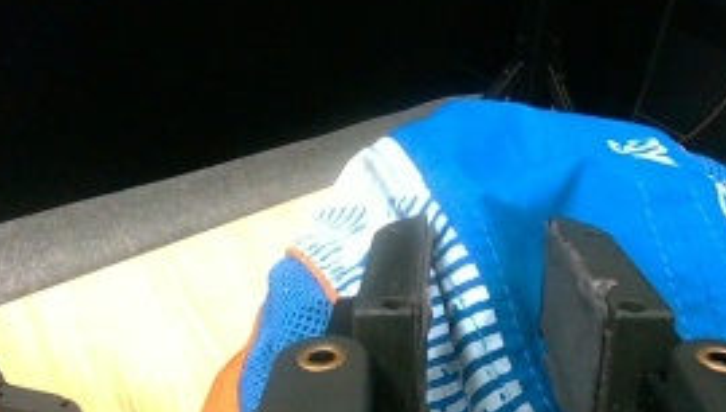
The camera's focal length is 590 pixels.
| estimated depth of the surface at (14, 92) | 1.19 m. |
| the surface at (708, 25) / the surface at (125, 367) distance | 1.30 m. |
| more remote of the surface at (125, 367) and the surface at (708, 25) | The surface at (708, 25). |
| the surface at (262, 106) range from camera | 1.40 m. |
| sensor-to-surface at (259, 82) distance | 1.36 m. |
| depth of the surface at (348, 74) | 1.43 m. |
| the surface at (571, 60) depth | 1.51 m. |
